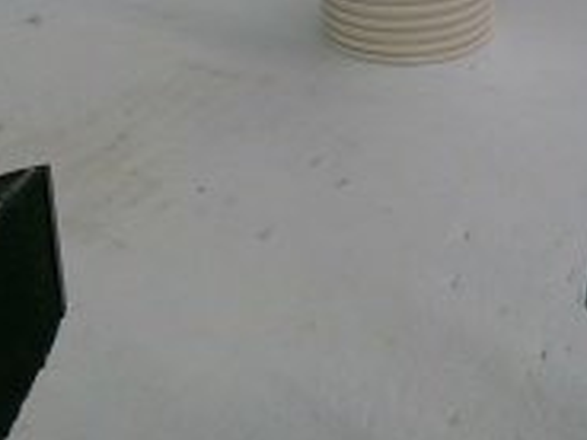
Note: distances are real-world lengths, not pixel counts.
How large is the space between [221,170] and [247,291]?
0.058 meters

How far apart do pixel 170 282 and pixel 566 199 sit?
0.369 feet

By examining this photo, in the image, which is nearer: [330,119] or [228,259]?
[228,259]

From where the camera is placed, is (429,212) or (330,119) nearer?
(429,212)

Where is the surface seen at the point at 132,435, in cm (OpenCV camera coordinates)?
(-3.5, 4.6, 15.1)

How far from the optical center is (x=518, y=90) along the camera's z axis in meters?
0.249

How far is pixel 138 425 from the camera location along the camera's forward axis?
0.152 metres

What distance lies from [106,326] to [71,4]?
246 millimetres

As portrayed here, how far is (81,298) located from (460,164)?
0.391ft

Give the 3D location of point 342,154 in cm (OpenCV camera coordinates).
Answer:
(1.6, -2.1, 22.6)

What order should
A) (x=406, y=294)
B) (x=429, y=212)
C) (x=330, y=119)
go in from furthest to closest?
(x=330, y=119) → (x=429, y=212) → (x=406, y=294)

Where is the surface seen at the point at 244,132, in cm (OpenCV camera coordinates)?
(-1.8, -3.1, 24.4)

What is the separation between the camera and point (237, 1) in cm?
34.1

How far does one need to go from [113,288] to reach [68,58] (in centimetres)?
16.1

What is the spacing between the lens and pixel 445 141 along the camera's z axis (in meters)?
0.228

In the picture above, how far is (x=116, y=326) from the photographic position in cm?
17.6

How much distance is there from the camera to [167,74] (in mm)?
284

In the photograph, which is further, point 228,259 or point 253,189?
point 253,189

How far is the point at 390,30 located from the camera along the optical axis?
0.882ft

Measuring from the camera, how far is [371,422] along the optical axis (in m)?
0.149

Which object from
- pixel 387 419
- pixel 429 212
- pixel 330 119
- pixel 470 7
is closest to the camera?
pixel 387 419

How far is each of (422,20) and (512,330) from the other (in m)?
0.142

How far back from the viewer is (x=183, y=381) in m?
0.161
